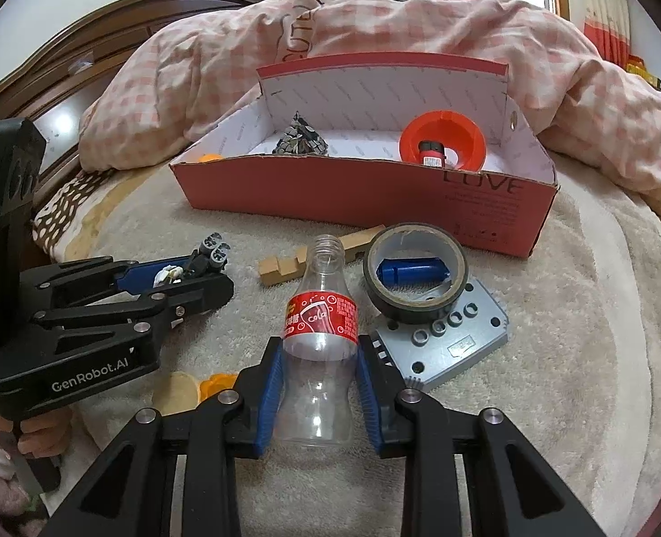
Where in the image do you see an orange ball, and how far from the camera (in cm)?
Not visible.

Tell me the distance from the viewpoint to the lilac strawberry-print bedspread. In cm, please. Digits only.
Not found.

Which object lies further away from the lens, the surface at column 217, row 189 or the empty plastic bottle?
surface at column 217, row 189

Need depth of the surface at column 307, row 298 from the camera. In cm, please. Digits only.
10.7

